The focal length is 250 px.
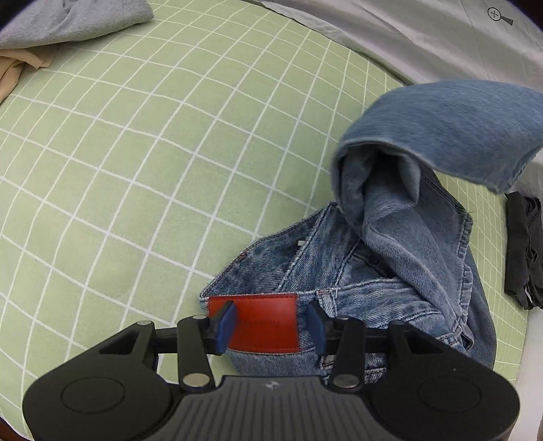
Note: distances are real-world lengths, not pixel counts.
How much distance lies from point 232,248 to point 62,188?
6.52 inches

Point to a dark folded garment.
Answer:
(524, 251)

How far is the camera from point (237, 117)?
228 mm

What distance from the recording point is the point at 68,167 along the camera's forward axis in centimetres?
16.5

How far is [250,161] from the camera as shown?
8.87 inches

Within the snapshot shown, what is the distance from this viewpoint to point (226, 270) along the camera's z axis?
0.194m

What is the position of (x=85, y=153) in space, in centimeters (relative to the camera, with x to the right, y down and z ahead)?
(-16.8, -8.5, 17.3)

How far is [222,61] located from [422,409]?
1.086 ft

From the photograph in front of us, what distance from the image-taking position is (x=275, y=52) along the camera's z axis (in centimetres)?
26.3

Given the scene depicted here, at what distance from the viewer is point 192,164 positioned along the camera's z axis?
8.12 inches

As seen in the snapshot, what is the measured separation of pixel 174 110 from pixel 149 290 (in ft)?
0.553

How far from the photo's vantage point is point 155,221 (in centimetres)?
18.9

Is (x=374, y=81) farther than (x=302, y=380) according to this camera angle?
Yes

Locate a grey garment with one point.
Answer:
(68, 20)

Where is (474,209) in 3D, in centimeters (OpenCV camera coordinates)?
(38.9, -7.3, 36.7)

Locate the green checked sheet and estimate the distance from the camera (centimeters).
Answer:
(152, 142), 19.6 centimeters

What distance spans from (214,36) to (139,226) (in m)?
0.263

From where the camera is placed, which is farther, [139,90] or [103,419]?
[139,90]

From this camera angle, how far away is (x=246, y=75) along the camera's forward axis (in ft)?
0.792

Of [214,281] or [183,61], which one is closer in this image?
[214,281]
